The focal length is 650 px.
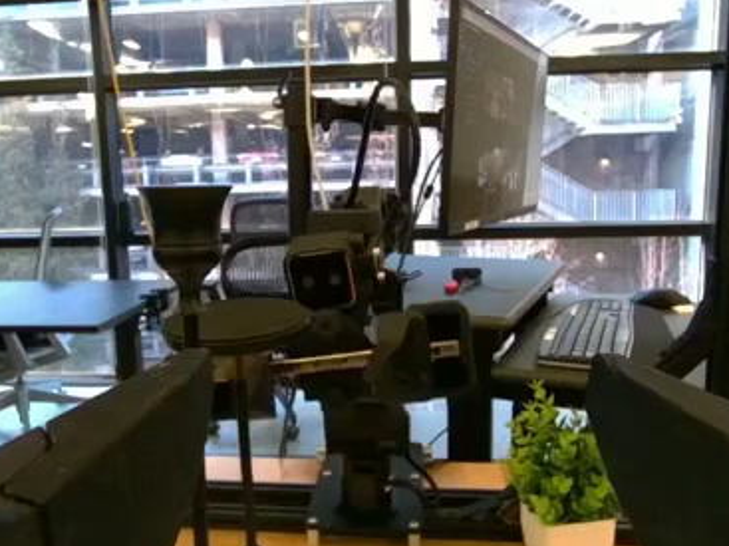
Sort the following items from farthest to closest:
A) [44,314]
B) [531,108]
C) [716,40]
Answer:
[716,40] → [44,314] → [531,108]

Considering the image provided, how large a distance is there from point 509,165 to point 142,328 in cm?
157.9

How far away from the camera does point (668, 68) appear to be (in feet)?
10.621

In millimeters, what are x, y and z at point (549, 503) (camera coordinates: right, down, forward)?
(166, 208, 587)

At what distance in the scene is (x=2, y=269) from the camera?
338.4 centimetres

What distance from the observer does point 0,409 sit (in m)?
3.000

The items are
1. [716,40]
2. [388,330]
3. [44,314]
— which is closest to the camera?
[388,330]

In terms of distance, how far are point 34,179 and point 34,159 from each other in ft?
0.345

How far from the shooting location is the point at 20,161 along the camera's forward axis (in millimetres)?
3330

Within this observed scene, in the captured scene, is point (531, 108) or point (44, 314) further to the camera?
point (44, 314)

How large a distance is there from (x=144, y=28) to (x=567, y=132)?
2.237 meters

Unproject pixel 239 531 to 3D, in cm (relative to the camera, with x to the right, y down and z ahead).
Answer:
(-13.9, 28.5, 70.4)

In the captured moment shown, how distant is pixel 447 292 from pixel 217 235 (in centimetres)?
101.1

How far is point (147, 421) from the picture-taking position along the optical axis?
7.9cm

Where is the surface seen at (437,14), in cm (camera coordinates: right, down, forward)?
(36.7, -130.4, 324.0)

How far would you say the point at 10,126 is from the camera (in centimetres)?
330.2

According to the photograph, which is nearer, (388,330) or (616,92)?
(388,330)

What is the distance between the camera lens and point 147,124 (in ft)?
10.853

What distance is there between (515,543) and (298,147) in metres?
0.759

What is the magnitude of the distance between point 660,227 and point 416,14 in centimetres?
166.6

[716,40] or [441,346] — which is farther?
[716,40]

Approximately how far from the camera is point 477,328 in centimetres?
104.9

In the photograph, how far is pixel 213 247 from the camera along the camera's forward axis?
0.224 m
